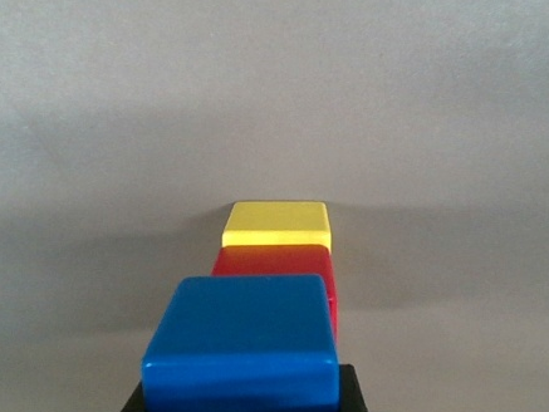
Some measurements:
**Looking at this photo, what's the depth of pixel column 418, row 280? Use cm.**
27.5 centimeters.

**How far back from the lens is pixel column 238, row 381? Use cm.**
12.1 centimeters.

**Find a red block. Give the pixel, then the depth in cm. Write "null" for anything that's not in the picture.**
column 277, row 261, 20.7 centimeters

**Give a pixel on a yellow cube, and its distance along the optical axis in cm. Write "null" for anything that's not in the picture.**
column 277, row 222, 23.4 centimeters

